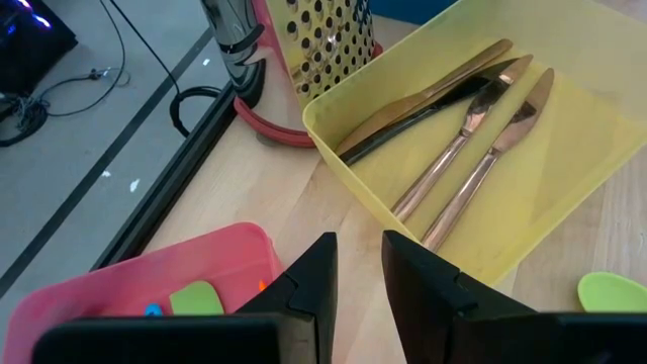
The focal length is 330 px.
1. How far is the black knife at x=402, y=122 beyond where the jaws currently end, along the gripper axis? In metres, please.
0.225
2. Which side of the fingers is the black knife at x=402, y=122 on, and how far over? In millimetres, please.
right: 64
